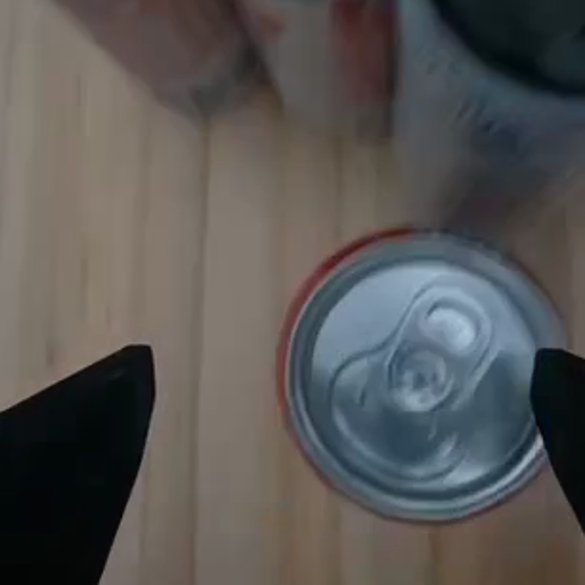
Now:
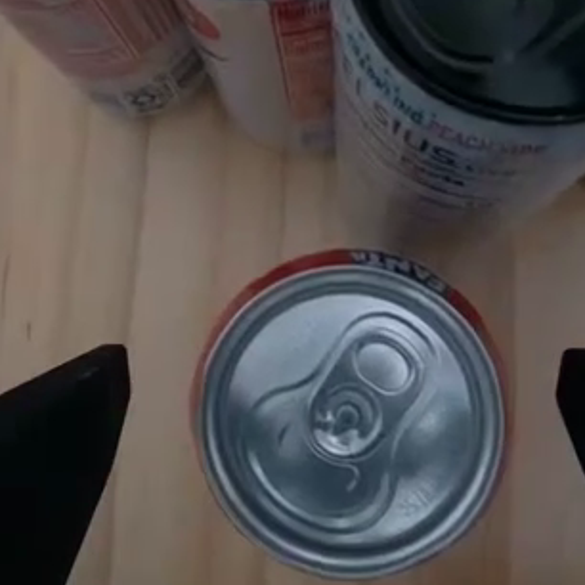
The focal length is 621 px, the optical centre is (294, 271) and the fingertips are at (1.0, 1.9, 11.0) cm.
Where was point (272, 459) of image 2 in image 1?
[356, 416]
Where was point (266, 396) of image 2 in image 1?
[347, 361]
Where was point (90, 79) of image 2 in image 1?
[155, 80]
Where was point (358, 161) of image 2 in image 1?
[420, 142]
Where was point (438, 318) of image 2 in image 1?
[499, 283]
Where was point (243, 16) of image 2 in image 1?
[304, 13]
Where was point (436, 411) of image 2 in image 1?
[503, 367]
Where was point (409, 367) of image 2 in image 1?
[475, 328]
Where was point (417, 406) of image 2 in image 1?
[485, 362]
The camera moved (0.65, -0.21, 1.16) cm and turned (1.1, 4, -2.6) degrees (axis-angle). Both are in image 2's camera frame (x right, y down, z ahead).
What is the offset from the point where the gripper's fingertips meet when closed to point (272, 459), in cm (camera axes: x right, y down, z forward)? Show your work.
Same point in image 1: (356, 416)
Lens distortion: small
With the camera's turn undone = (356, 416) rotated by (-1.1, -4, 2.6) degrees = (306, 430)
Disparity in x = 306 - 272 = 34 px
Pixels from centre = 306 - 294 = 12 px
Depth = (focal length * move right - pixels from centre * move ahead) / disparity = (621 * 0.65 - 12 * 1.16) / 34 = (403.65 - 13.92) / 34 = 389.73 / 34 = 11.5 cm
Right of the camera = (x - centre x) * depth / focal length = (272 - 294) * 11.5 / 621 = -0.4 cm
Down from the camera = (y - centre y) * depth / focal length = (459 - 271) * 11.5 / 621 = 3.5 cm
From the fingertips = (right, down, depth) - fingertips = (-0.4, 3.5, 11.5) - (1.0, 1.9, 11.0) = (-1.4, 1.6, 0.5) cm
Between the fingers? maybe
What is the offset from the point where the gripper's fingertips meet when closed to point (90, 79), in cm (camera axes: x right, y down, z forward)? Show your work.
Same point in image 1: (155, 80)
Lens distortion: small
With the camera's turn undone = (155, 80) rotated by (-1.1, -4, 2.6) degrees = (118, 83)
Disparity in x = 118 - 90 = 28 px
Pixels from centre = 118 - 294 = -176 px
Depth = (focal length * move right - pixels from centre * move ahead) / disparity = (621 * 0.65 - (-176) * 1.16) / 28 = (403.65 - (-204.16)) / 28 = 607.81 / 28 = 21.7 cm
Right of the camera = (x - centre x) * depth / focal length = (90 - 294) * 21.7 / 621 = -7.1 cm
Down from the camera = (y - centre y) * depth / focal length = (79 - 271) * 21.7 / 621 = -6.7 cm
From the fingertips = (right, down, depth) - fingertips = (-7.1, -6.7, 21.7) - (1.0, 1.9, 11.0) = (-8.1, -8.6, 10.7) cm
Between the fingers? no
